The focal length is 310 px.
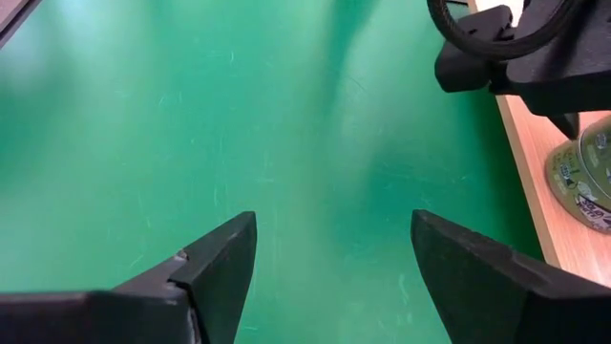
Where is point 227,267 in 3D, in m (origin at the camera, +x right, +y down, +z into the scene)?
(-0.019, 0.023, 0.075)

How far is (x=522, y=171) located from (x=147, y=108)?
34.5 centimetres

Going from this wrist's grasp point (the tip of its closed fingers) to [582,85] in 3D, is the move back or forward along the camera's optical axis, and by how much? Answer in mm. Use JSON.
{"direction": "forward", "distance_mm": 19}

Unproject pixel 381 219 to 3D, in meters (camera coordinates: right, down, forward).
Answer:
(0.066, 0.040, 0.269)

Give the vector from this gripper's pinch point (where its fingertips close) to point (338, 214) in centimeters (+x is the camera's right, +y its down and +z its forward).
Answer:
(1.8, 1.7, 15.8)

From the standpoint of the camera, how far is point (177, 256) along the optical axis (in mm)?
72

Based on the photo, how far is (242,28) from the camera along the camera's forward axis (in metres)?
0.36

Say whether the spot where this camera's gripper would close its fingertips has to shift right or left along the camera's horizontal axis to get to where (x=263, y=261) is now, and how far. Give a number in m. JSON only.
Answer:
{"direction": "left", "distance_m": 0.043}

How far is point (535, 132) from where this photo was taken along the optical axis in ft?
0.90

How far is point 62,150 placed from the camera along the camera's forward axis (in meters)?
0.27

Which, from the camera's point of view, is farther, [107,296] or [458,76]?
[458,76]

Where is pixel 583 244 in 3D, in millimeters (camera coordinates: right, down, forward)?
(209, 54, 231)

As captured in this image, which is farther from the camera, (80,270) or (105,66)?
(105,66)

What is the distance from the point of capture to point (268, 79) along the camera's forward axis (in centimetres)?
32.6

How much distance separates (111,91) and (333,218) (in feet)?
0.81

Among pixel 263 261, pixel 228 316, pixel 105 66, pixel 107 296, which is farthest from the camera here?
pixel 105 66

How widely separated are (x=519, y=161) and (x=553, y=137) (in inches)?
1.56

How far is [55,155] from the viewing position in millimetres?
264

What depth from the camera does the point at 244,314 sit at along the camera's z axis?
0.735ft

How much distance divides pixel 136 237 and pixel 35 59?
8.82 inches

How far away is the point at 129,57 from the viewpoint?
1.053 ft

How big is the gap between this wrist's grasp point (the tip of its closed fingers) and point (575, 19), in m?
0.14

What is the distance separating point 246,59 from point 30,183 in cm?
22.5

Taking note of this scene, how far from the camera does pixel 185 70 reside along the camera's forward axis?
321mm

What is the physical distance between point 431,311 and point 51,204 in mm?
311

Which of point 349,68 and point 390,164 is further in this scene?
point 349,68

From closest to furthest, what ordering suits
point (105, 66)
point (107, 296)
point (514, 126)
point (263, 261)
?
point (107, 296)
point (263, 261)
point (514, 126)
point (105, 66)
